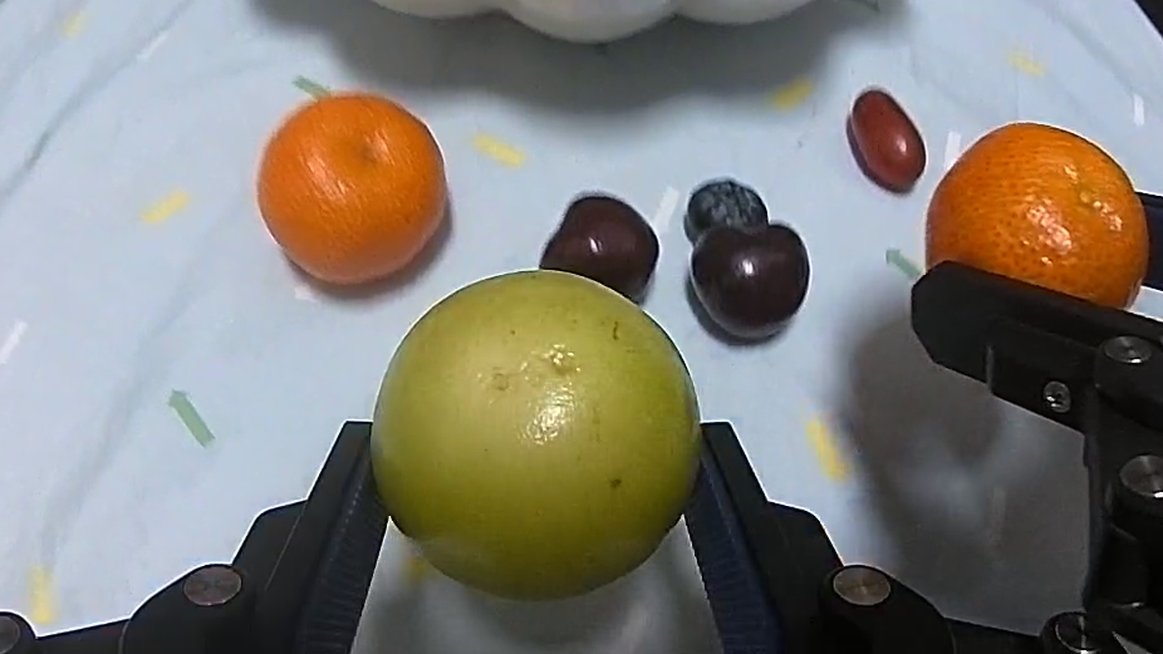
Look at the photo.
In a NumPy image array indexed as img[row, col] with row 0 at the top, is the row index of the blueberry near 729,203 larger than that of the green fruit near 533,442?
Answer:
no
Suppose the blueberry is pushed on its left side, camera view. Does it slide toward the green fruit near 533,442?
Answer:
no
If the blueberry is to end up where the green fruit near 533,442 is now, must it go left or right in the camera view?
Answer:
left
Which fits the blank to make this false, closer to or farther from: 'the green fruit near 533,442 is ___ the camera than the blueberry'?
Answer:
farther from
